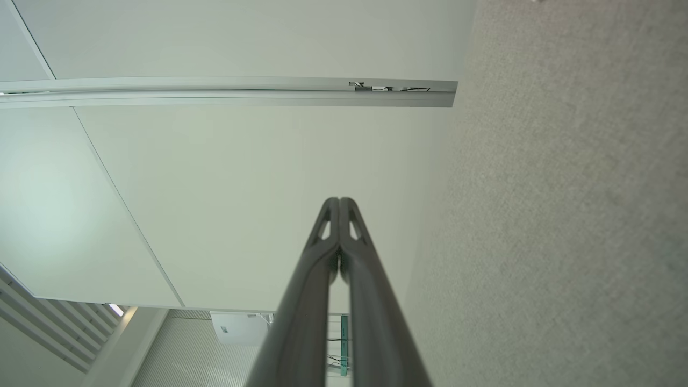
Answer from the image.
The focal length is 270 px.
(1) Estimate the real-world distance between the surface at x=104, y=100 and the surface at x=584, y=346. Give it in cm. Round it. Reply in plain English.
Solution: The surface at x=104, y=100 and the surface at x=584, y=346 are 97 cm apart.
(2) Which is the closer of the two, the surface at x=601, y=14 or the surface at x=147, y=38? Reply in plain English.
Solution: In the comparison between the surface at x=601, y=14 and the surface at x=147, y=38, the closer to the camera is the surface at x=601, y=14.
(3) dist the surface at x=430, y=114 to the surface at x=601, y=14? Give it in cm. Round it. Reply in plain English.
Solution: Measured point to point, the surface at x=430, y=114 and the surface at x=601, y=14 are 55 cm apart.
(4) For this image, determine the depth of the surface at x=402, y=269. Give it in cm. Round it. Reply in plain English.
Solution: The surface at x=402, y=269 lies at roughly 103 cm from the camera.
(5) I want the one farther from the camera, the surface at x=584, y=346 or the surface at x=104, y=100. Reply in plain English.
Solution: Ranking the surface at x=584, y=346 and the surface at x=104, y=100 by depth, the farther comes out as the surface at x=104, y=100.
